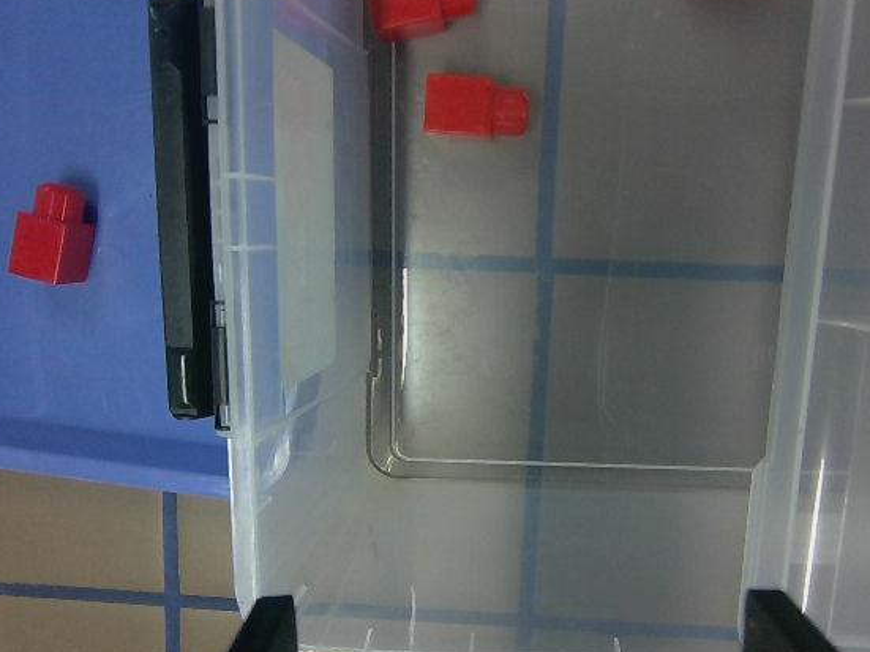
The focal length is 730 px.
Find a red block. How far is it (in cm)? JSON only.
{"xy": [52, 239], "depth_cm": 43.4}
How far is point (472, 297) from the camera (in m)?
0.452
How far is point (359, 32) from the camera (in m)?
0.413
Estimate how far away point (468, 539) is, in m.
0.478
